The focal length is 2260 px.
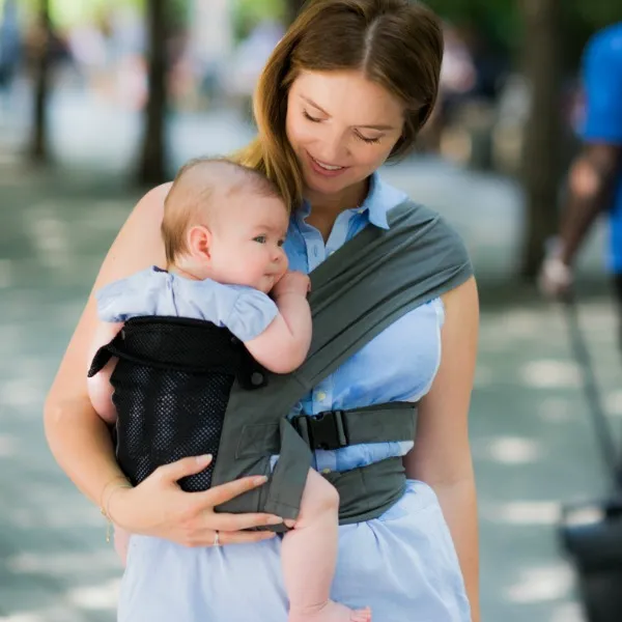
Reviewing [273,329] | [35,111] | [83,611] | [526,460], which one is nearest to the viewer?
[273,329]

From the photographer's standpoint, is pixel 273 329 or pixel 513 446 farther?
pixel 513 446

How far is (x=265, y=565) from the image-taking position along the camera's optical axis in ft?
12.0

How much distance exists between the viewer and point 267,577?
3636 millimetres

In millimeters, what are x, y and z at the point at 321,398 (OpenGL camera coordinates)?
(18, -144, -3698)

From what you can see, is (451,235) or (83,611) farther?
(83,611)

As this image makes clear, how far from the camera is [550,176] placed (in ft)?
59.0

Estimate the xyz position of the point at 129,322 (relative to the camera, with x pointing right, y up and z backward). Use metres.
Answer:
(-0.29, -0.02, -3.61)

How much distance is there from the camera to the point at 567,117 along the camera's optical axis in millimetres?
36276

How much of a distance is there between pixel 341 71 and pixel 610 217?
5.27 metres

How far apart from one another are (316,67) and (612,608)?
11.7ft

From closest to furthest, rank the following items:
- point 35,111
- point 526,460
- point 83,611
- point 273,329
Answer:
point 273,329 < point 83,611 < point 526,460 < point 35,111

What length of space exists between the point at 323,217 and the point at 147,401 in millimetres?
617

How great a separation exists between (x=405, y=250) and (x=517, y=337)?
11.4m

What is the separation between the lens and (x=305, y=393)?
365 cm

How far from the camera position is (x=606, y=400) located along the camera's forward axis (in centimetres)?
1281

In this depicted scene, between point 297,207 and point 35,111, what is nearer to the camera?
point 297,207

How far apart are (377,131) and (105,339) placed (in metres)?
0.58

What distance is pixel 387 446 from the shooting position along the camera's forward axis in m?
3.79

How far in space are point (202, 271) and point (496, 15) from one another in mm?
49523

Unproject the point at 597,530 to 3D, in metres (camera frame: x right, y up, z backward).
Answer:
(0.93, -0.71, -7.33)

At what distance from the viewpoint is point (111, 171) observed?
1265 inches

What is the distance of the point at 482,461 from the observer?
36.2 ft
